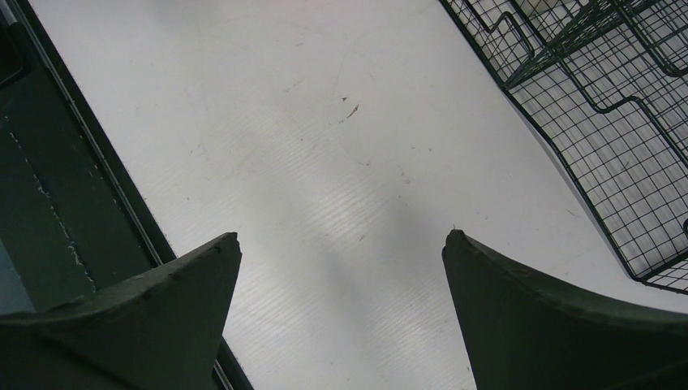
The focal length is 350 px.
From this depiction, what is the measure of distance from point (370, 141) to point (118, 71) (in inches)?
11.40

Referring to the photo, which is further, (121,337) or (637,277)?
(637,277)

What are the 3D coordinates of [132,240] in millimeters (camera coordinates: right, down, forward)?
(-221, 44, 363)

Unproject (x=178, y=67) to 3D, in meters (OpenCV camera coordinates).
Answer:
(-0.180, -0.141, 0.378)

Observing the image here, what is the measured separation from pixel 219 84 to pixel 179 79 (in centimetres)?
4.6

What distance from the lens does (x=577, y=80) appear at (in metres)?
0.34

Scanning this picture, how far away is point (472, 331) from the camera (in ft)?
0.39

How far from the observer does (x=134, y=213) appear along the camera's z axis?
14.45 inches

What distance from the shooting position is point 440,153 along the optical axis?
34.7 cm

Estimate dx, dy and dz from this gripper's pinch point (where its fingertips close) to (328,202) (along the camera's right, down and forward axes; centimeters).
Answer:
(-1.4, -1.3, 20.0)

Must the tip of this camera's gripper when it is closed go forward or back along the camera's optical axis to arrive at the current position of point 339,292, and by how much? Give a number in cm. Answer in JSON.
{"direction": "forward", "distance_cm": 18.9}

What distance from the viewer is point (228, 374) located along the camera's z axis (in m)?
0.34

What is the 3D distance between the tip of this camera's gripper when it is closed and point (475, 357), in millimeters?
66

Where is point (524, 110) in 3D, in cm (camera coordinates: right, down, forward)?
(17.5, -8.5, 33.8)

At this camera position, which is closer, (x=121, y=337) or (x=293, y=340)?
(x=121, y=337)

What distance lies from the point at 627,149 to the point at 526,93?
0.11 m

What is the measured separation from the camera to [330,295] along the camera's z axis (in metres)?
0.34

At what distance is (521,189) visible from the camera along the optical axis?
0.34 metres

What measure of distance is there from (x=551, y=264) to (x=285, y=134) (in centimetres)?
28.8

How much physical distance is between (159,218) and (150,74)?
0.523 ft

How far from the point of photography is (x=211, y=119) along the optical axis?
0.37 metres

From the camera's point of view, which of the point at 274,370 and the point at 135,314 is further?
the point at 274,370

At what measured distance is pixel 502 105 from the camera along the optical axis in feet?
1.14

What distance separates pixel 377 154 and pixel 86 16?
36.8 cm

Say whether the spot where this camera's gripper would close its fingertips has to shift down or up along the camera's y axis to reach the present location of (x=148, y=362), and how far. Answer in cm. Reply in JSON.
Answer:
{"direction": "down", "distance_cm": 2.0}
